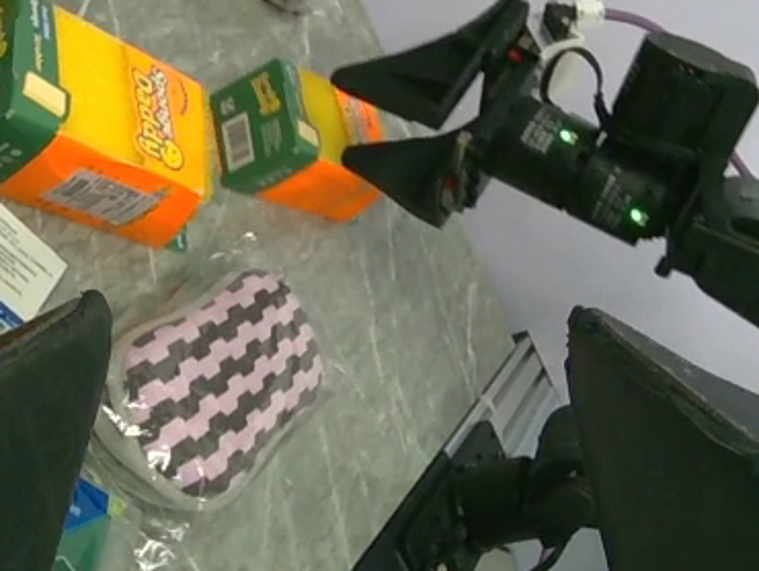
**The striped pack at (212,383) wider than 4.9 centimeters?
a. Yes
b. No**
a

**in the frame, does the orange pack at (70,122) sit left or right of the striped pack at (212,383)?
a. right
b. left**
b

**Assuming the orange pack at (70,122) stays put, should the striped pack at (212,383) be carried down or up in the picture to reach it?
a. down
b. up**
b

